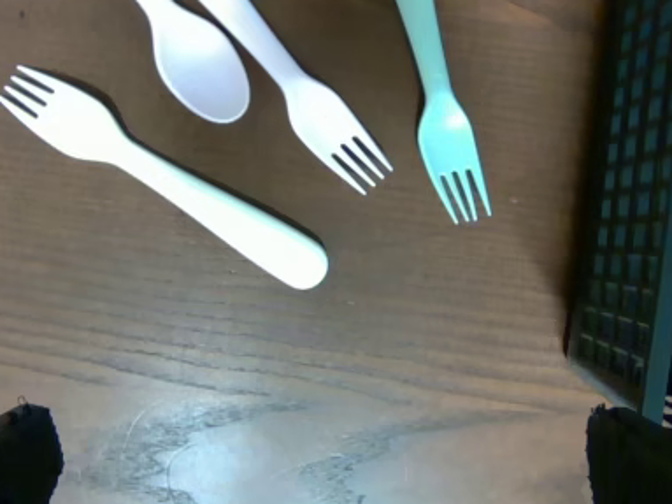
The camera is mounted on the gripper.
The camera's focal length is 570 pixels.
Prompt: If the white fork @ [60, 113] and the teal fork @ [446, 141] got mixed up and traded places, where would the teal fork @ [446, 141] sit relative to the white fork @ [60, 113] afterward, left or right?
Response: left

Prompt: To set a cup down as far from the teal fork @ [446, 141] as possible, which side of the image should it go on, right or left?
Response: left

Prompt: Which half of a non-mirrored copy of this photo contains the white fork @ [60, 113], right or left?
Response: left

